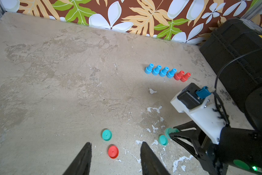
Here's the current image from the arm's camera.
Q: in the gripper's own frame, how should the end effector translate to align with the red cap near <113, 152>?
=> The sideways and vertical offset from the gripper's axis to the red cap near <113, 152> is 9 mm to the left and 157 mm down.
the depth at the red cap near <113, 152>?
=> The camera is separated from the red cap near <113, 152> by 255 mm.
